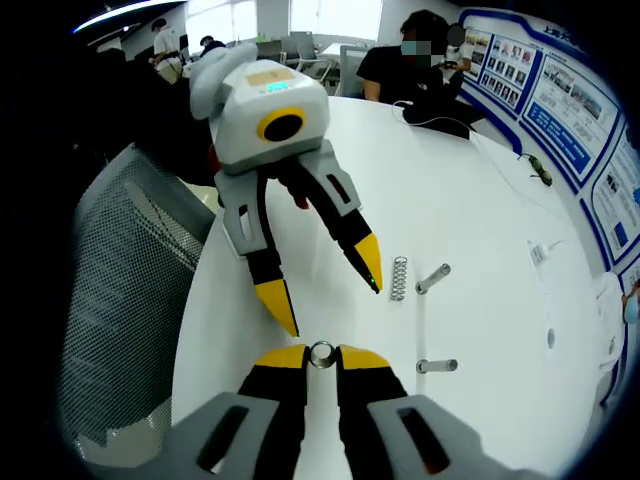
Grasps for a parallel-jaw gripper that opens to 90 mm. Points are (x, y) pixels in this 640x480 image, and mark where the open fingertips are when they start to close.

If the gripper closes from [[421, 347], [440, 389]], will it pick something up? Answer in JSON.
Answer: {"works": true}

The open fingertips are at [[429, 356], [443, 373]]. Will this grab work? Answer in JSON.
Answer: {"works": true}

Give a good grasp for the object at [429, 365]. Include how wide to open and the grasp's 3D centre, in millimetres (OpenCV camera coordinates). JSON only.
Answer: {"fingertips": [[433, 382], [436, 349]], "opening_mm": 34, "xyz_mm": [109, 116, 160]}

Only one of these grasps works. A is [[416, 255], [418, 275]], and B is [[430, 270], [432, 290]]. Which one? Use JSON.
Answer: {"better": "B", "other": "finger_hits_object"}

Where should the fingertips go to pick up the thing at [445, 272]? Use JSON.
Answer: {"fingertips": [[426, 269], [438, 292]]}

